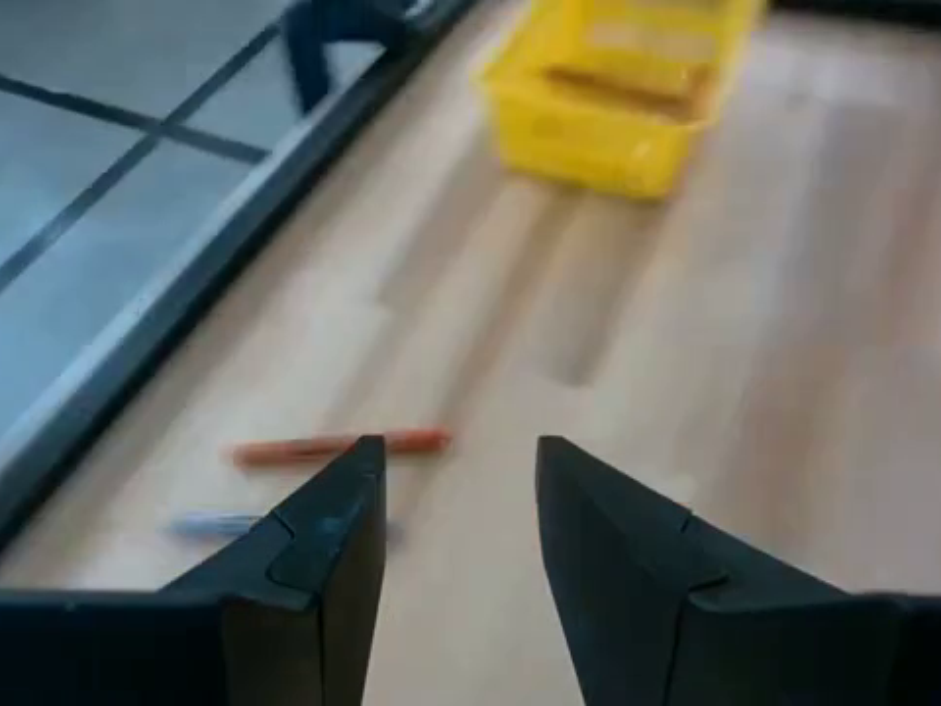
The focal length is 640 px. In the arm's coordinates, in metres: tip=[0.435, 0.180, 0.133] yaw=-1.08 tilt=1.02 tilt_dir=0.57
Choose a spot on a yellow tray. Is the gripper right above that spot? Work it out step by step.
Yellow tray: pixel (608, 77)
Where the gripper would land: (494, 658)
Offset right in the picture: about 0.092 m
Offset up in the picture: about 0.306 m
Picture right, in the arm's axes = (cos(yaw), sin(yaw)) = (cos(-1.08), sin(-1.08)) = (0.471, -0.882)
Picture up, in the arm's axes = (-sin(yaw), cos(yaw)) = (0.882, 0.471)
Move = offset right * picture right + offset up * picture up = 0.092 * (0.471, -0.882) + 0.306 * (0.882, 0.471) = (0.313, 0.063) m
Target = tip + move = (0.435, 0.180) + (0.313, 0.063) = (0.748, 0.243) m
Length of the move = sqrt(0.313^2 + 0.063^2) = 0.319 m
Lined up (within 0.02 m)? 0.319 >= 0.02, so no
